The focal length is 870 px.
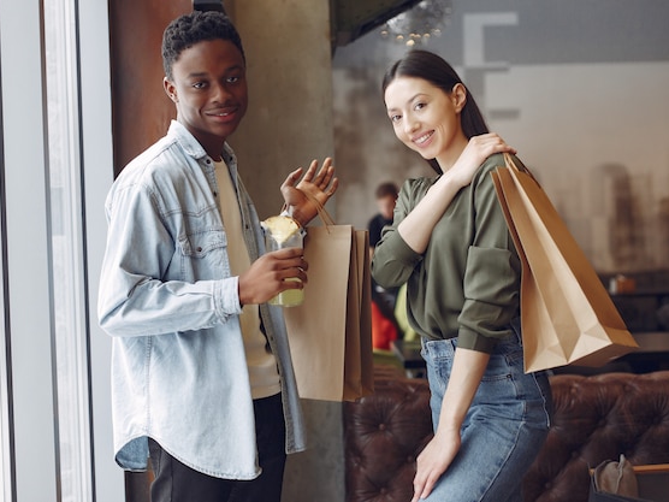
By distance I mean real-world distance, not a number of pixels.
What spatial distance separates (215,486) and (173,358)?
0.84 ft

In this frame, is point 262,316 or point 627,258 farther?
point 627,258

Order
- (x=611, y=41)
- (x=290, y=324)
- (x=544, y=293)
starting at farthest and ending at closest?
1. (x=611, y=41)
2. (x=290, y=324)
3. (x=544, y=293)

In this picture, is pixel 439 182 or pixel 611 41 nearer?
pixel 439 182

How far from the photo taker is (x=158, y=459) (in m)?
1.65

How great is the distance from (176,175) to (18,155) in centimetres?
39

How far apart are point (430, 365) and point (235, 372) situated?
0.38 metres

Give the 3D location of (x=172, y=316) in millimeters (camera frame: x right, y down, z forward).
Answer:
(-283, 114, 1521)

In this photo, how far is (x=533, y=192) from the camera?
1576mm

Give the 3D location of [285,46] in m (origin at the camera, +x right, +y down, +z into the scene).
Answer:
(-0.18, -0.74, 3.12)

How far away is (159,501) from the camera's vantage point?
1632mm

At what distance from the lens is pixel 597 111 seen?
685 cm

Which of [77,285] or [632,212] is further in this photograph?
[632,212]

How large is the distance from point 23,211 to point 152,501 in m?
0.65

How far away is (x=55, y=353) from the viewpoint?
1.91 m

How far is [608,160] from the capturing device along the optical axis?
22.5 feet

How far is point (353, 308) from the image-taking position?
1.85 meters

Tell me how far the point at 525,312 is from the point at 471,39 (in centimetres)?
557

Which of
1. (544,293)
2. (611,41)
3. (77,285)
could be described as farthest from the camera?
(611,41)

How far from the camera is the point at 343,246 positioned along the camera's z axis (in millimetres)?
1829

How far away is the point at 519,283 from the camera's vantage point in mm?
1598

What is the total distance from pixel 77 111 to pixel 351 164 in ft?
14.6

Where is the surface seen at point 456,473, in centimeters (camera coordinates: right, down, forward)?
(23, 41, 160)
